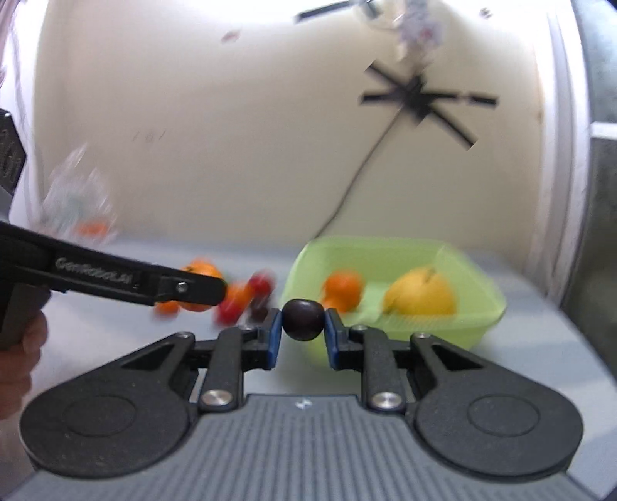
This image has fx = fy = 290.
### Does a 2 inches opening suffice to grasp the small orange across its width? Return JSON.
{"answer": true}

### How long would a straight line from the yellow fruit at (420, 293) to the green basket at (490, 308) be? (Unit: inches) Return JSON.
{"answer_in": 2.4}

### Need depth of the plastic bag from the camera. (Unit: inches) Return JSON.
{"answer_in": 20.5}

### I'm trying to tell which is farther from the camera, the small orange or the yellow fruit at (420, 293). Return JSON.
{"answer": "small orange"}

### Need to know the nearer one: the green basket or the small dark round fruit at (303, 314). Return JSON.
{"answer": "small dark round fruit"}

